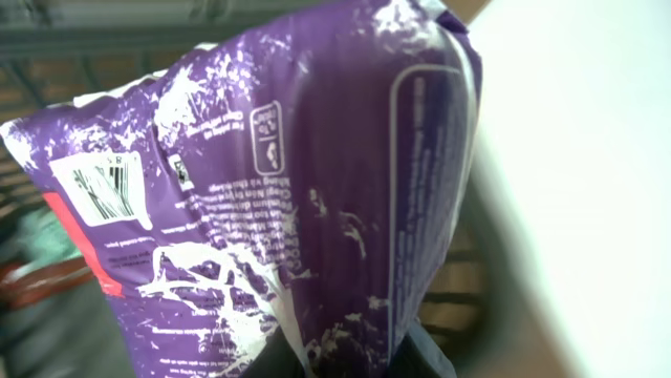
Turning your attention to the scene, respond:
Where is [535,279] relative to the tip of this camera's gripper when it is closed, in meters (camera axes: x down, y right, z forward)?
(0.124, 0.349, 0.500)

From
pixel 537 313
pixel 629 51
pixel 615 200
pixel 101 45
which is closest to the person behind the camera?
pixel 101 45

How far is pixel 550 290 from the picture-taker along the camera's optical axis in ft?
1.88

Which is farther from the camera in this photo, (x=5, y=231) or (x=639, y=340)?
(x=639, y=340)

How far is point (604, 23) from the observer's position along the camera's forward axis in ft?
1.36

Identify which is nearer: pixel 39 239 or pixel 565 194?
pixel 39 239

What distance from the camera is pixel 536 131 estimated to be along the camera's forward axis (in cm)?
52.5

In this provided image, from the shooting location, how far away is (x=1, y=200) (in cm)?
32.1

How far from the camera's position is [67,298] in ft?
1.14

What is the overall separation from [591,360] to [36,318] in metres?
0.76

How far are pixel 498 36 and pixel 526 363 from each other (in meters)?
0.53

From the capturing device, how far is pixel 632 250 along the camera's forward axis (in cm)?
45.3

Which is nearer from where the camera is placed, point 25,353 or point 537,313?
point 25,353

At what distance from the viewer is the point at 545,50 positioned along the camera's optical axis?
482 millimetres

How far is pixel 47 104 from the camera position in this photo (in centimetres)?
24.5

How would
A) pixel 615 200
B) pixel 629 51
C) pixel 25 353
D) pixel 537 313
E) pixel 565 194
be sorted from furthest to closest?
pixel 537 313 → pixel 565 194 → pixel 615 200 → pixel 629 51 → pixel 25 353

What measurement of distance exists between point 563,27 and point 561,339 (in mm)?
502

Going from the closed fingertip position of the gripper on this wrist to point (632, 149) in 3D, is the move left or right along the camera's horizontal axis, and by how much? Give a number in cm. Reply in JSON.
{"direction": "right", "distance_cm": 37.4}

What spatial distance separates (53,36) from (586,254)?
25.73 inches

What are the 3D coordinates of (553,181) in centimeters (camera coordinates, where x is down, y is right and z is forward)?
(-1.4, 33.3, 52.2)

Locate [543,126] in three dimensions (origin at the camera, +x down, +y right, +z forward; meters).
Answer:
(-0.096, 0.313, 0.513)

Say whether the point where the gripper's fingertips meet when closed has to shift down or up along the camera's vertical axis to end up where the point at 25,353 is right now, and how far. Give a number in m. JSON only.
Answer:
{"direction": "down", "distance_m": 0.121}

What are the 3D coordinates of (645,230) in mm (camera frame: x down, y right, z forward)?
(52, 398, 436)

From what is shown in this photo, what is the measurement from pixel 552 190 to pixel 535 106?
5.23 inches

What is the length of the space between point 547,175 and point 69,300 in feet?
2.11

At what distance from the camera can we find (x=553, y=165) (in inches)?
20.31

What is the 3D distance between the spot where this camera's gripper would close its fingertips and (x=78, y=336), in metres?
0.38
